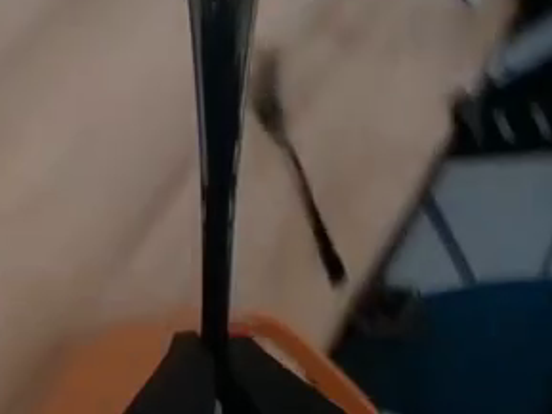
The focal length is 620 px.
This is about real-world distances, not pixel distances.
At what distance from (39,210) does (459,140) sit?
0.462 meters

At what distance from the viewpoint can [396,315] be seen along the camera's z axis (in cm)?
51.7

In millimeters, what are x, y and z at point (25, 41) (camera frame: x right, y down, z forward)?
(-138, -93, 332)

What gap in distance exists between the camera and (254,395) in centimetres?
7.7

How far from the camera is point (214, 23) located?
92 millimetres

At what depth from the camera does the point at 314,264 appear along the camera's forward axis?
50.8 cm

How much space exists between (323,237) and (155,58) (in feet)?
0.672

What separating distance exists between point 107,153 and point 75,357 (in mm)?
125

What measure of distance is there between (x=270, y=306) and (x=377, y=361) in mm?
106

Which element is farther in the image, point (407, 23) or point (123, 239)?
point (407, 23)

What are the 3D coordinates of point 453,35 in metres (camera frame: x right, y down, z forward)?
(0.169, -0.166, 0.658)

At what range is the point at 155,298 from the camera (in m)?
0.393

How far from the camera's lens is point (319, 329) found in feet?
1.682

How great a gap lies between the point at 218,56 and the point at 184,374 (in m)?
0.047

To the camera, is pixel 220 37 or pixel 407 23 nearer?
pixel 220 37

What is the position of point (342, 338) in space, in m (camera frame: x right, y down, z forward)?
(0.054, 0.110, 0.527)

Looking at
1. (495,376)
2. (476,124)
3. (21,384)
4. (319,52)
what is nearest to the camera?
(21,384)

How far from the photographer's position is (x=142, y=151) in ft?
1.270

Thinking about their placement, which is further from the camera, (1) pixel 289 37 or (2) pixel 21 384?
(1) pixel 289 37

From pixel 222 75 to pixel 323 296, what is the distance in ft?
1.427

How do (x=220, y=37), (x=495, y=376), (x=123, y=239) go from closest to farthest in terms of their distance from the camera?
(x=220, y=37), (x=123, y=239), (x=495, y=376)

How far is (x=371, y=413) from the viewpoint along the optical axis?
353 millimetres

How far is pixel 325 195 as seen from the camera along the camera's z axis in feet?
1.698
